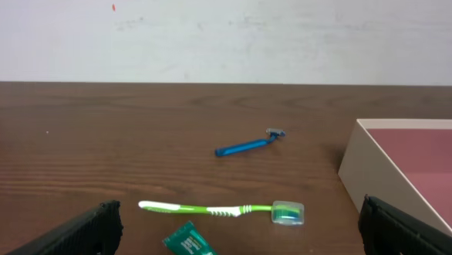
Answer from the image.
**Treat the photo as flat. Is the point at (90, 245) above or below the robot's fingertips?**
below

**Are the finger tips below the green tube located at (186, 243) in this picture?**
no

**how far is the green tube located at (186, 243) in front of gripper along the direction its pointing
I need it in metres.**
0.100 metres

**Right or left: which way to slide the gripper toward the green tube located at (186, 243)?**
left

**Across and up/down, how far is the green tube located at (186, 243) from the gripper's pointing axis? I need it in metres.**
left: 0.049 metres, down: 0.146 metres

